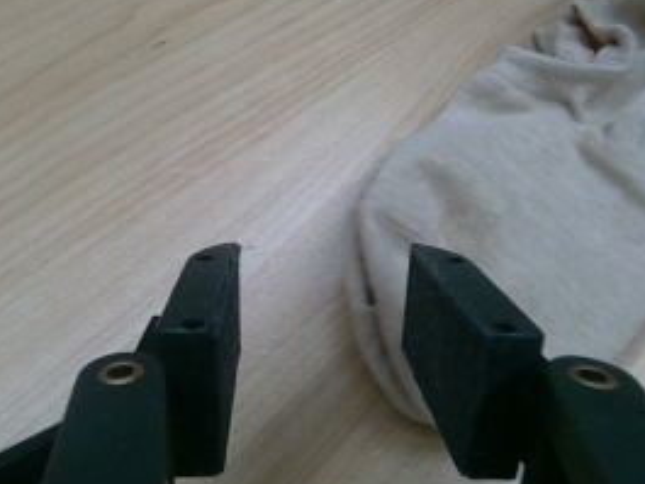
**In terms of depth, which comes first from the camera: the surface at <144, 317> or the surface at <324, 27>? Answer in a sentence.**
In the comparison between the surface at <144, 317> and the surface at <324, 27>, the closer to the camera is the surface at <144, 317>.

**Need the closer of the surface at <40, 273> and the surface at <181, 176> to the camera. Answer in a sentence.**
Of the surface at <40, 273> and the surface at <181, 176>, the camera is closer to the surface at <40, 273>.

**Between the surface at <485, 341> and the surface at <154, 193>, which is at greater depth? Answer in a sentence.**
For the surface at <485, 341> versus the surface at <154, 193>, the deeper object is the surface at <154, 193>.

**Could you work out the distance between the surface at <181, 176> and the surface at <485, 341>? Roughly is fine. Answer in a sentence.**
The direct distance between the surface at <181, 176> and the surface at <485, 341> works out to 12 centimetres.

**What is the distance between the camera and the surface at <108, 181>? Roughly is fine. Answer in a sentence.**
The z-distance from the camera to the surface at <108, 181> is 16 centimetres.

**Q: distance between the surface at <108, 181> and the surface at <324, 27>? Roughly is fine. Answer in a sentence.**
In the real scene, the surface at <108, 181> and the surface at <324, 27> are separated by 11 centimetres, point to point.

